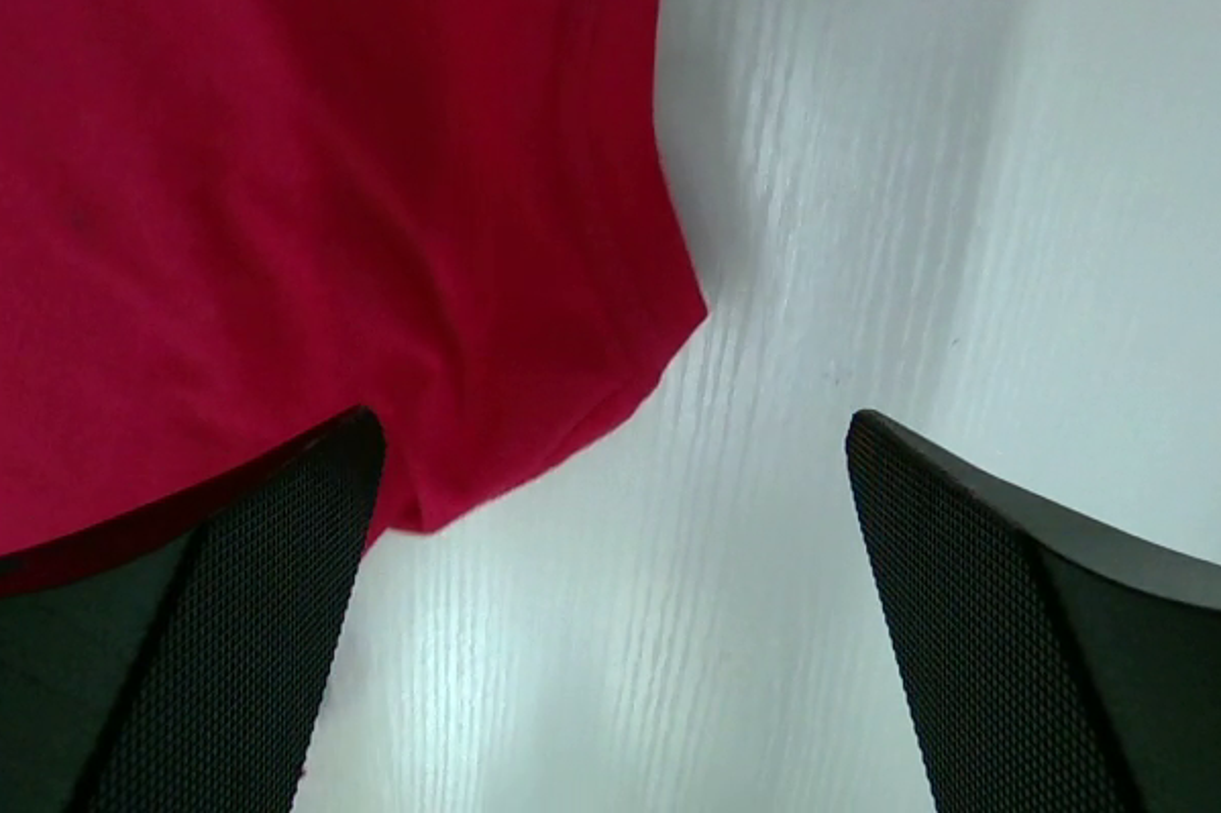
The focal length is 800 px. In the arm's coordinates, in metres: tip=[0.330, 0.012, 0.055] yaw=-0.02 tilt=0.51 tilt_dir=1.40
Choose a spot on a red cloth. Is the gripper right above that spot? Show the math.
Red cloth: at (310, 115)
Where the gripper would land: (600, 351)
Offset right in the picture ≈ -0.058 m
Offset up in the picture ≈ 0.051 m
Picture right, in the arm's axes = (cos(yaw), sin(yaw)) = (cos(-0.02), sin(-0.02)) = (1.000, -0.020)
Picture up, in the arm's axes = (-sin(yaw), cos(yaw)) = (0.020, 1.000)
Move = offset right × picture right + offset up × picture up = -0.058 × (1.000, -0.020) + 0.051 × (0.020, 1.000) = (-0.057, 0.052) m
Target = tip + move = (0.330, 0.012) + (-0.057, 0.052) = (0.273, 0.064) m
Distance to move = √((-0.057)² + 0.052²) = 0.077 m
Lined up (within 0.02 m)? 0.077 ≥ 0.02, so no
